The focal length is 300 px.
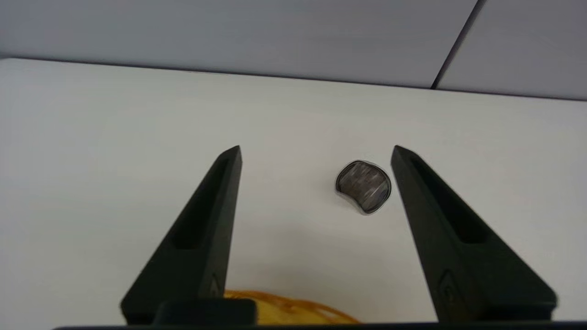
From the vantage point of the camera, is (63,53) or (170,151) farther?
(63,53)

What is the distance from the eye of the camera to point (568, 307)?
6.69 inches

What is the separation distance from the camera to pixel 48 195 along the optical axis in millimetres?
236

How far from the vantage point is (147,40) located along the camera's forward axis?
232mm

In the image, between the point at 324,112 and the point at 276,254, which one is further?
the point at 324,112

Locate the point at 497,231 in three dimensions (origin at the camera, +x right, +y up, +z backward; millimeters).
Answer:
(126, -40, -186)

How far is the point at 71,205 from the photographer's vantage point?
0.755 feet

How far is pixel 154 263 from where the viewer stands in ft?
0.233

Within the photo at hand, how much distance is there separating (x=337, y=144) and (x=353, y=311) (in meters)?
0.112

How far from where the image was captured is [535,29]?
16.5 cm

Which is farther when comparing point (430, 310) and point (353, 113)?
point (353, 113)

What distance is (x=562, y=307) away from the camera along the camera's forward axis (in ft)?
0.558

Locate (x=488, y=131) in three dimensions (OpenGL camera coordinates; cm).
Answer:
(13.5, 2.7, -20.9)

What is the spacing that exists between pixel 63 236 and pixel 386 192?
0.239 m

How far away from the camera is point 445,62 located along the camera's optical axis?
20.0 cm

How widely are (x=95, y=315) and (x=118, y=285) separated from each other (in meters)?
0.024

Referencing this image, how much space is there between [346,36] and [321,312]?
0.561 feet
